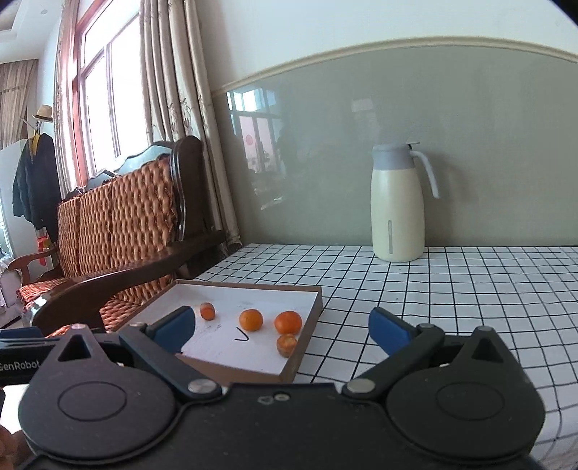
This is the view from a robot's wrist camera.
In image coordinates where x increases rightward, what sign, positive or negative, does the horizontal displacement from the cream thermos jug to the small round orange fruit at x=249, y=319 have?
negative

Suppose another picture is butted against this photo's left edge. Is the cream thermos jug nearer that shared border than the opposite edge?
no

